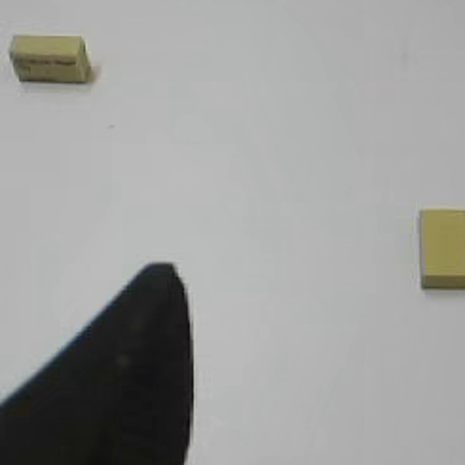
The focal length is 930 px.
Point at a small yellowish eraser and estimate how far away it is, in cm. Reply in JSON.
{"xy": [446, 238], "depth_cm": 37.6}
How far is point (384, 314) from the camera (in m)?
0.367
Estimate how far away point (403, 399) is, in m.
0.347
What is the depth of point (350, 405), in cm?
34.5
